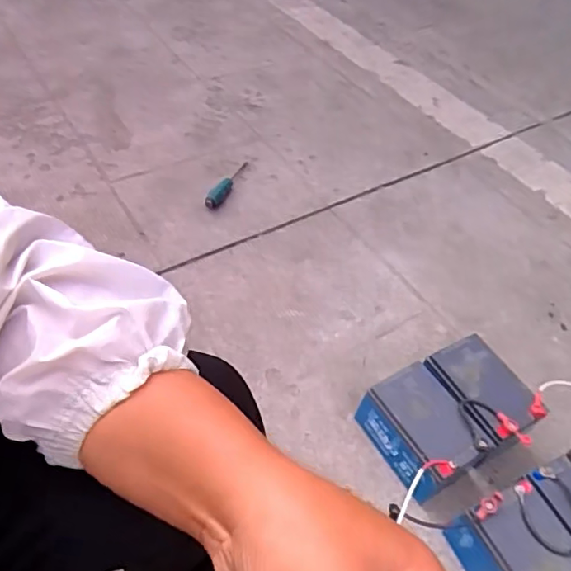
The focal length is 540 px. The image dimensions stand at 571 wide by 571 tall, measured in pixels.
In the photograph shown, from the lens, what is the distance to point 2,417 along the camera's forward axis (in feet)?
0.857

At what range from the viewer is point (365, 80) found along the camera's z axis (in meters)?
1.503

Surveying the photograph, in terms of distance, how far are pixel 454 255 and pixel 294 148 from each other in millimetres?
428

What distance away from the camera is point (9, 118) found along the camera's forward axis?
119.1cm

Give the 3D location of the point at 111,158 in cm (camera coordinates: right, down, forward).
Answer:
(-38.2, -27.9, 114.2)

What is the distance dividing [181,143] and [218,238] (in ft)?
1.006

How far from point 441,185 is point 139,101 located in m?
0.765

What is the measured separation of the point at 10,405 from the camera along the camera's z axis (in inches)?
10.20

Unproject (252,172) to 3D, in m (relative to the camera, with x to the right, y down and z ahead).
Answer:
(-0.074, -0.253, 1.190)

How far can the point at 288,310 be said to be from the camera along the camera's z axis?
3.150ft

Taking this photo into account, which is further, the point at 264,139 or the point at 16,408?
the point at 264,139

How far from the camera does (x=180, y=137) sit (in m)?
1.210

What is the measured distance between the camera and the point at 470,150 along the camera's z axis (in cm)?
136.1

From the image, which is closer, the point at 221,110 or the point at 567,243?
the point at 567,243

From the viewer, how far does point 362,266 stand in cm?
107.2

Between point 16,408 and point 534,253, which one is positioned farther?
point 534,253

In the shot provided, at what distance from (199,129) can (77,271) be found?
3.393ft

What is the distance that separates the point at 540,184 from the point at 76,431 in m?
1.284

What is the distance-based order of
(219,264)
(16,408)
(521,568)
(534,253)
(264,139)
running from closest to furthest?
(16,408) → (521,568) → (219,264) → (534,253) → (264,139)

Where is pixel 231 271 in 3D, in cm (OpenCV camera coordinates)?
(-10.2, -2.8, 99.9)

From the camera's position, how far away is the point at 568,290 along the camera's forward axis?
1102 millimetres

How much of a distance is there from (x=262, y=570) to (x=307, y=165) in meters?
1.091

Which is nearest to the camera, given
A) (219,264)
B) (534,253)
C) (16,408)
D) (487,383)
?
(16,408)
